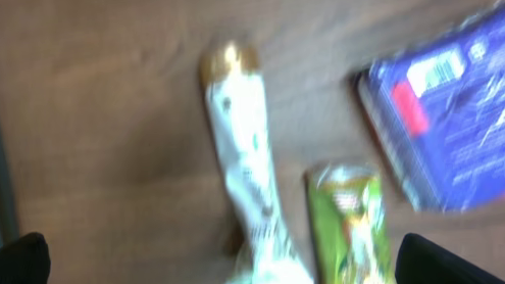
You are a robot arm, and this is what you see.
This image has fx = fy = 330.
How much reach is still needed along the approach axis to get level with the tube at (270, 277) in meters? The along-axis distance from the fingertips to the tube at (270, 277) works out to 0.111 m.
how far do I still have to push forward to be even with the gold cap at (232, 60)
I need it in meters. To be level with the gold cap at (232, 60), the gripper must still advance 0.181 m.
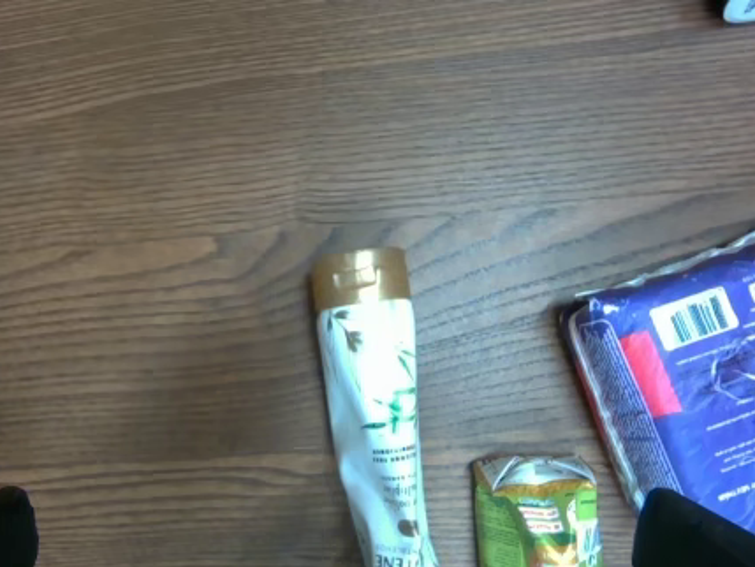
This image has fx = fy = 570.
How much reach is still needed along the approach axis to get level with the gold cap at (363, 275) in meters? The along-axis distance from the fingertips to the gold cap at (363, 275) works out to 0.178 m.
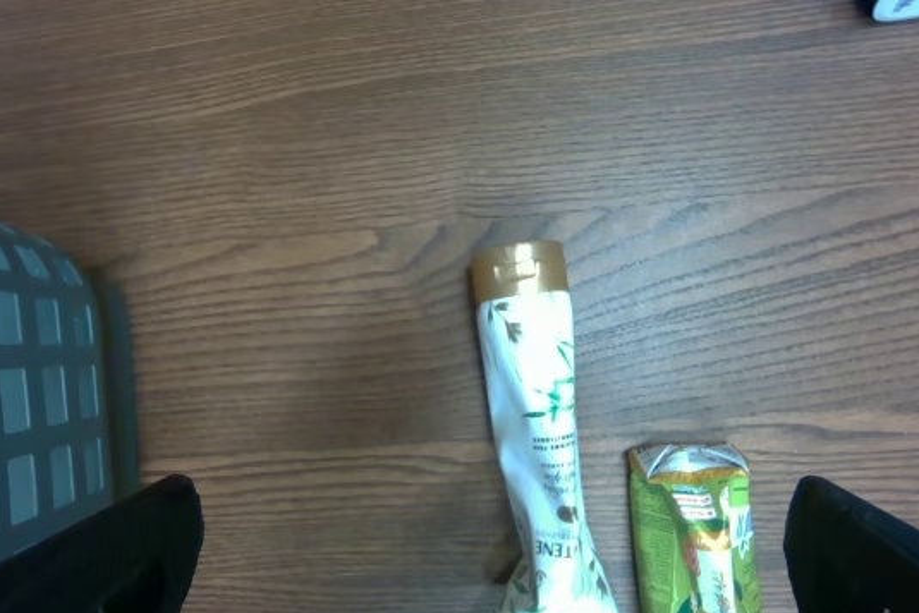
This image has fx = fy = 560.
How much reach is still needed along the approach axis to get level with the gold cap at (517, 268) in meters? The along-axis distance from the fingertips to the gold cap at (517, 268) works out to 0.183 m.
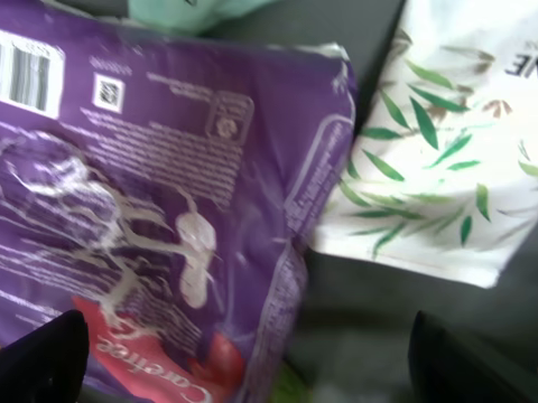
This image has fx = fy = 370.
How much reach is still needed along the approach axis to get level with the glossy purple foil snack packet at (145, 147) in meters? The along-axis distance from the fingertips to the glossy purple foil snack packet at (145, 147) works out to 0.024 m.
